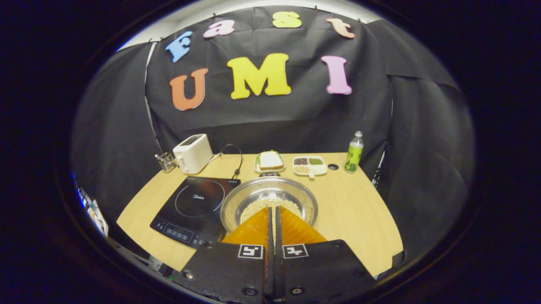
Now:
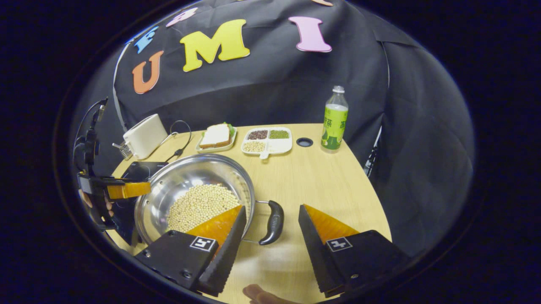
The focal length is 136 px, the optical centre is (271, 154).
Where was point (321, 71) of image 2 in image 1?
[342, 111]
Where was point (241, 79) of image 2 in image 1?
[283, 114]
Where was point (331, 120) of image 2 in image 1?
[352, 153]
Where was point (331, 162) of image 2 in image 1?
[353, 181]
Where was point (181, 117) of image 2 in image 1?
[225, 139]
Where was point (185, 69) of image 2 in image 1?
[233, 96]
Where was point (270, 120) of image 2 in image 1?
[303, 148]
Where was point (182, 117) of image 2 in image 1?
[226, 140]
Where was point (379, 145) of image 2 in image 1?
[382, 166]
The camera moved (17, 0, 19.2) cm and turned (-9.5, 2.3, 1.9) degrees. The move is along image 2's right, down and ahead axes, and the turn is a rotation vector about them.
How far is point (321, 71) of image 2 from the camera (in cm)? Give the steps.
Match in image 1: (342, 111)
Lens distortion: too large to triangulate
Estimated depth ≈ 49.3 cm
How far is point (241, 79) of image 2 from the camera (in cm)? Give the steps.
Match in image 1: (283, 114)
Lens distortion: too large to triangulate
Estimated depth ≈ 52.9 cm
